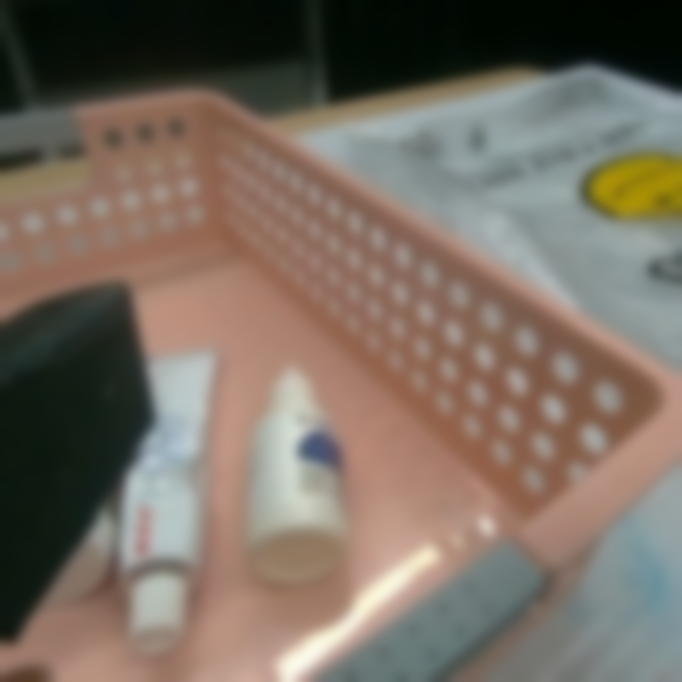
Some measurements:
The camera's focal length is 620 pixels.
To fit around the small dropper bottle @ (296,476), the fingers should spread 2.8 centimetres.
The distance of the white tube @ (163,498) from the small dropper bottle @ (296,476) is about 4.5 centimetres.
